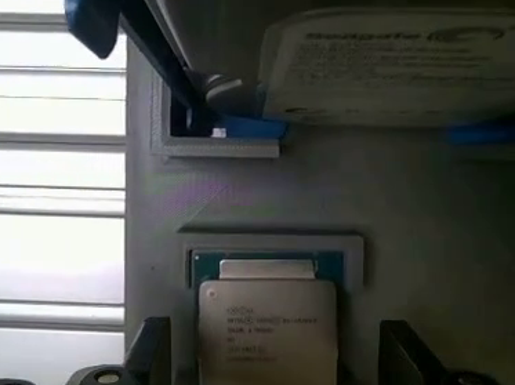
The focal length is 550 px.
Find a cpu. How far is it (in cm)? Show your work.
Position in the image: (267, 341)
Opposite edges: (196, 334), (337, 337)
Apparent size = √((337 - 196)² + (337 - 334)²) = 141 px
Actual size ≈ 4.2 cm
Depth = focal length · actual size / apparent size = 550 · 4.2 / 141 = 16.4 cm
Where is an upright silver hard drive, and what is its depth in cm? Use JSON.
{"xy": [464, 62], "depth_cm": 7.3}
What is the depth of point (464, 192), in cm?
17.4
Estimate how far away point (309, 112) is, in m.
0.134
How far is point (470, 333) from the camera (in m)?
0.176
